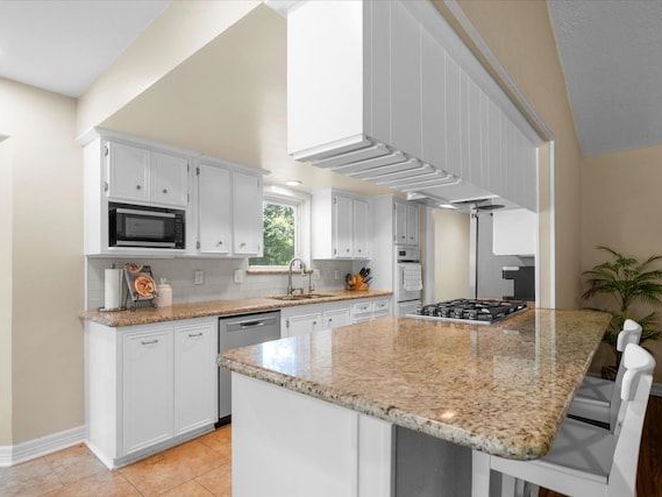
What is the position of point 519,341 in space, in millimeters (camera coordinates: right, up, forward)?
(816, -402, 1587)

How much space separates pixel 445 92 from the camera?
1656 millimetres

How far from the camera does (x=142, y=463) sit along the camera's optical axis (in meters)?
2.49

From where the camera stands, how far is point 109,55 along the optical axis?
231 cm

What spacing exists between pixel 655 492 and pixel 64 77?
14.7ft

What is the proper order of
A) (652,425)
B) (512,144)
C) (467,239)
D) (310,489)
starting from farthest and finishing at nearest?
(467,239) → (652,425) → (512,144) → (310,489)

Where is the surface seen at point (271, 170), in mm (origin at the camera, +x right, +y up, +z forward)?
(-586, 775, 3721)

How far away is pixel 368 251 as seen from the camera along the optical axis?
16.5ft

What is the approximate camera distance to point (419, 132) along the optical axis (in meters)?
1.46

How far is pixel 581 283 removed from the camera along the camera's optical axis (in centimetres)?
413

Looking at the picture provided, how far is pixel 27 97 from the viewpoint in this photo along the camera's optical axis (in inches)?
105

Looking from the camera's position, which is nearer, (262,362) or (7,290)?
(262,362)

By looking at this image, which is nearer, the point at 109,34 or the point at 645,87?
the point at 109,34

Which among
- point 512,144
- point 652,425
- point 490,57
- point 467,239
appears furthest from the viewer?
point 467,239

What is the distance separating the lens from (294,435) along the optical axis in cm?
116

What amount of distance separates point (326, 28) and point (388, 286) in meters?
3.90

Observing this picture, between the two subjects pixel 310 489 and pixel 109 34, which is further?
pixel 109 34

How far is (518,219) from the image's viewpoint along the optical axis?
10.2 feet

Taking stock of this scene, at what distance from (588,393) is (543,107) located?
2.03m

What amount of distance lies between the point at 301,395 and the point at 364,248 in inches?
153

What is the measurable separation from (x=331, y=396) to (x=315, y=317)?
279 cm

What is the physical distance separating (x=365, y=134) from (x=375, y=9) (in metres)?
0.41

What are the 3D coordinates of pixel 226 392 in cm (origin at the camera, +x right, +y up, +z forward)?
(-83, -114, 298)
